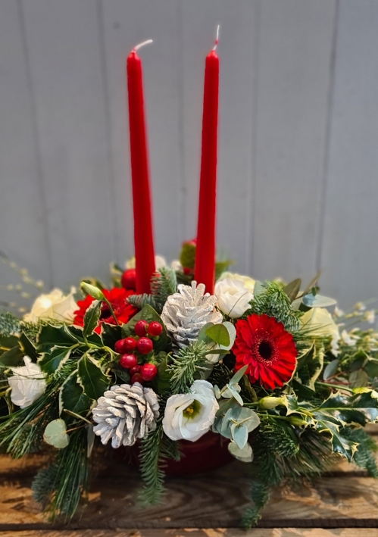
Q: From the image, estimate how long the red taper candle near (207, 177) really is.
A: 0.237 metres
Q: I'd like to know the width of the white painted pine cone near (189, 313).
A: 0.060 metres
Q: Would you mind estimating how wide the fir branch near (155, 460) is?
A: 0.037 metres
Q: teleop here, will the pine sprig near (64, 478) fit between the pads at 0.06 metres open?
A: yes
